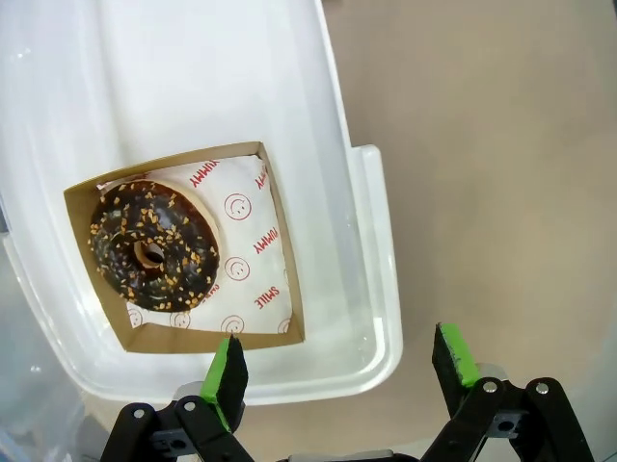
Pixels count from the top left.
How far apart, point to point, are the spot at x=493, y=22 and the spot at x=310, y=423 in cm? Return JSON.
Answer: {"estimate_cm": 36.5}
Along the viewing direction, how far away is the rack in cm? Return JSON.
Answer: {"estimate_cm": null}
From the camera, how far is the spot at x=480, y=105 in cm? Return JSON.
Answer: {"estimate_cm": 20.2}
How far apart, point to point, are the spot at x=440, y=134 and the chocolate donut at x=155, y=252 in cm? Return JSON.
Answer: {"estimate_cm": 20.0}
